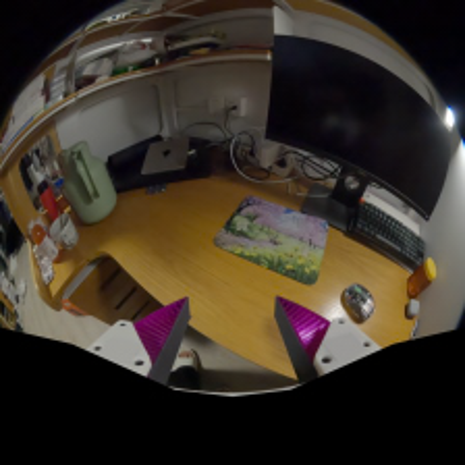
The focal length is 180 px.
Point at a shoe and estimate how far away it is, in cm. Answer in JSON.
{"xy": [187, 362], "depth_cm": 77.5}
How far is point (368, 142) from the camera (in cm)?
29.2
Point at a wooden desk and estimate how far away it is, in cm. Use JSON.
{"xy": [177, 239], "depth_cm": 45.2}
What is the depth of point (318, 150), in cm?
38.6
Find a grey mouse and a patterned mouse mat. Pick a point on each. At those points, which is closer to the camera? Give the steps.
Grey mouse: pixel (358, 304), depth ≈ 30.3 cm
Patterned mouse mat: pixel (275, 235), depth ≈ 46.0 cm
Depths: 30.3 < 46.0
Closer to the camera: grey mouse
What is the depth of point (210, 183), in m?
0.608
